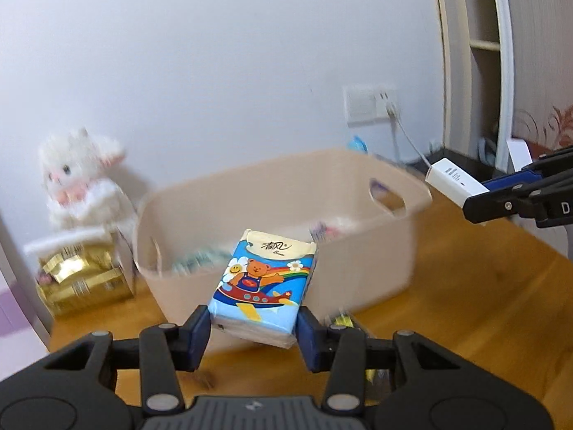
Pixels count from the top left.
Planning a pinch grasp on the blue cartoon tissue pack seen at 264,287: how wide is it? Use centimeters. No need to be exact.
4 cm
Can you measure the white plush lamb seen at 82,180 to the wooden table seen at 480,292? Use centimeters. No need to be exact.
58 cm
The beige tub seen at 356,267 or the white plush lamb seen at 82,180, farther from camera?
the white plush lamb
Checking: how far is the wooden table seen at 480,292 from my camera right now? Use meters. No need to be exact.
0.30 m
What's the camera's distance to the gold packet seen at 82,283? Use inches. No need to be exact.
14 in
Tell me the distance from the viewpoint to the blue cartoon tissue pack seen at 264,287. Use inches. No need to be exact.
6 in
